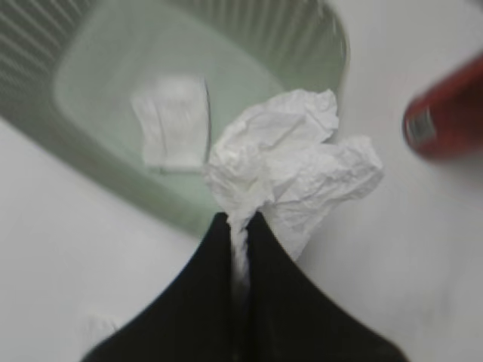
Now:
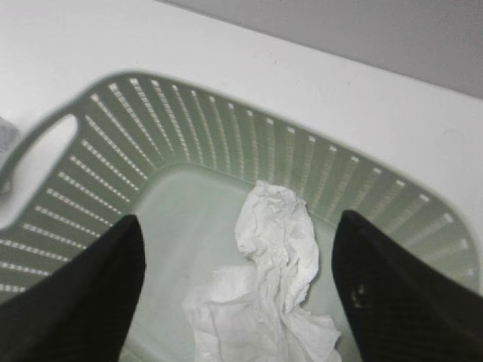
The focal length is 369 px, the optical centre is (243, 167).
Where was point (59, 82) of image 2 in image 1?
out of view
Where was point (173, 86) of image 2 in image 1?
out of view
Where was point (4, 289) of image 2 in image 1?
out of view
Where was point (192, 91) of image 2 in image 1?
out of view
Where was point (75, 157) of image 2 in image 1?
out of view
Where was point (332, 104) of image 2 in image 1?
out of view
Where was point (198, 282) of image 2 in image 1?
[137, 93]
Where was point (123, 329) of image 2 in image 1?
on the gripper
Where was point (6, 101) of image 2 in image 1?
out of view
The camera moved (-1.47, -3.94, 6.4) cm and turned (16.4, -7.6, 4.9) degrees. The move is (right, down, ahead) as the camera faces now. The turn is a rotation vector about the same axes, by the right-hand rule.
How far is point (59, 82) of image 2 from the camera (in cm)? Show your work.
In image 1: out of view, so can't triangulate
Estimated depth ≈ 31.3 cm
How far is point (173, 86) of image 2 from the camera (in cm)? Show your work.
In image 1: out of view, so can't triangulate
Estimated depth ≈ 19.3 cm
